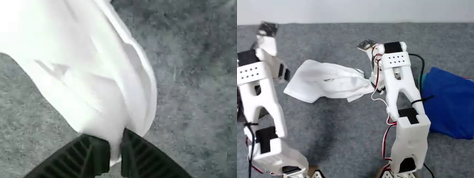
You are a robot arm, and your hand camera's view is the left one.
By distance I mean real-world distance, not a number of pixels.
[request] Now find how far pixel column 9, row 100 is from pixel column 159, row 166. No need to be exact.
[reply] 13 centimeters.
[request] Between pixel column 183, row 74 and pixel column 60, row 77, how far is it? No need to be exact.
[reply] 8 centimeters.
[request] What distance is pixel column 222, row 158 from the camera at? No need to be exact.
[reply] 21 centimeters.
